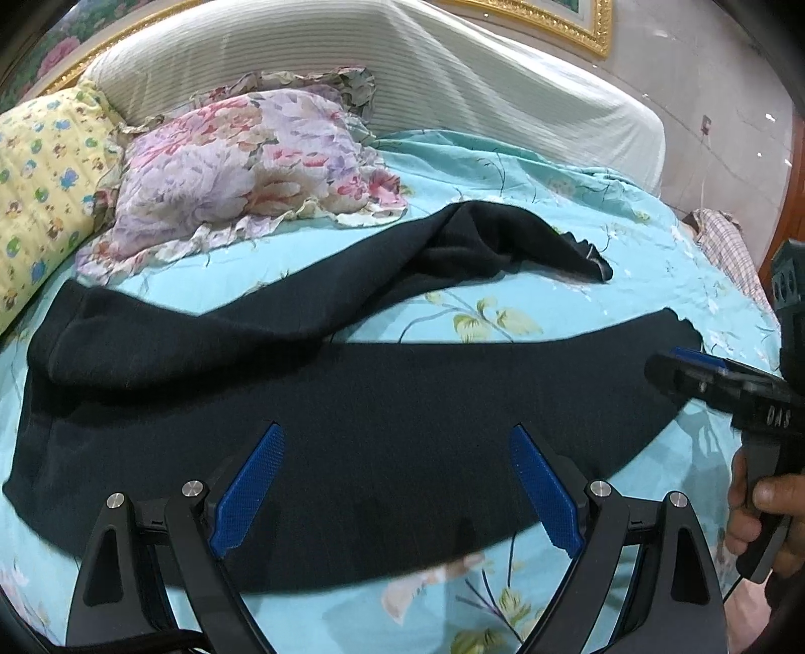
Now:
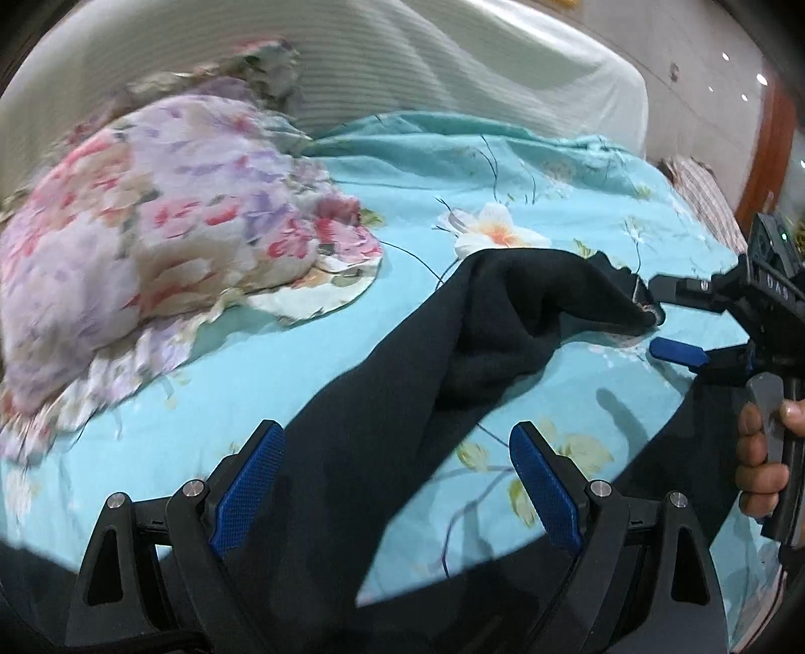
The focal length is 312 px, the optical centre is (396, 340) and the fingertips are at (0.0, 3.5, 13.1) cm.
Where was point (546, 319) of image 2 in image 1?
[504, 248]
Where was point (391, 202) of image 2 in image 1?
[421, 183]
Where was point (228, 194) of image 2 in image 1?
[320, 153]
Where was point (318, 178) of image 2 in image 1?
[376, 161]
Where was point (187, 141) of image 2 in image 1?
[299, 117]
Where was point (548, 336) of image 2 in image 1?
[503, 255]
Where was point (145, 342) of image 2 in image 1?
[243, 221]
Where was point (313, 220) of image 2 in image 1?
[368, 183]
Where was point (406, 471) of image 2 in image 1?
[381, 285]
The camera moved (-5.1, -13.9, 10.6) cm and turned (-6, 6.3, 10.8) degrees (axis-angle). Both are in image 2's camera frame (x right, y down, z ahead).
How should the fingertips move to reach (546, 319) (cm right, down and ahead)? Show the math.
Same point in image 1: (504, 248)
Lens distortion: too large to triangulate
Depth by eye ≈ 21.2 cm
Right of the camera ≈ 11.1 cm
Down from the camera ≈ -1.5 cm
From the fingertips = (right, down, depth) − fingertips = (11.1, -1.5, 21.2) − (0.0, 3.5, 13.1) = (11.1, -5.0, 8.1) cm
Would closing now pinch that exact spot? no
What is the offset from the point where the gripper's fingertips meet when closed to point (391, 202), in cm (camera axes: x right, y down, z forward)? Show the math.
Same point in image 1: (421, 183)
Lens distortion: too large to triangulate
Depth by eye ≈ 30.5 cm
Right of the camera ≈ -0.5 cm
Down from the camera ≈ -14.4 cm
From the fingertips = (right, down, depth) − fingertips = (-0.5, -14.4, 30.5) − (0.0, 3.5, 13.1) = (-0.5, -17.9, 17.4) cm
Would closing now pinch that exact spot? no
